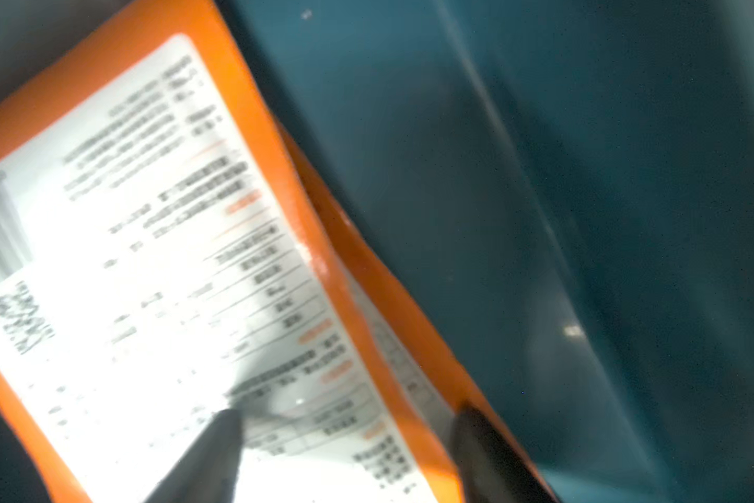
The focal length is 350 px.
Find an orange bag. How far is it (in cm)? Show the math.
Pixel: (108, 244)
Edges: (2, 414), (329, 245)
Apparent size = sqrt((329 - 2)**2 + (414 - 245)**2) = 368 px
Actual size ~ 9.6 cm
Depth = focal length * actual size / apparent size = 350 * 9.6 / 368 = 9.1 cm
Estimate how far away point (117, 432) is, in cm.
9.2
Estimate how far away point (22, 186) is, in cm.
8.7
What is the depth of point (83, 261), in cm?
8.8
